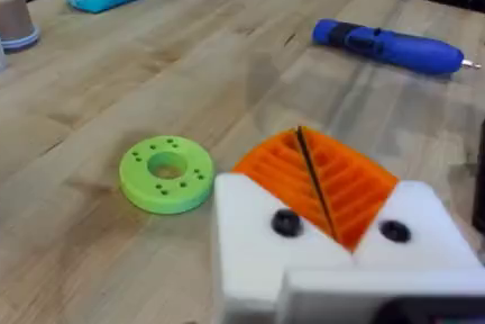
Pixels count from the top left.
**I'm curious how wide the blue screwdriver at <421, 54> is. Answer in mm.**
Just about 42 mm.

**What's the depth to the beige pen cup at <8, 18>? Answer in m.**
The beige pen cup at <8, 18> sits about 0.547 m away.

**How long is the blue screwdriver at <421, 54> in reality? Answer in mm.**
Roughly 249 mm at its longest.

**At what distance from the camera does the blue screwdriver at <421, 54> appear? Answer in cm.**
56.4 cm from the camera.

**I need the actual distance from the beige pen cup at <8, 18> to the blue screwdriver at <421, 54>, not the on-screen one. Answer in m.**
Estimated: 0.564 m.

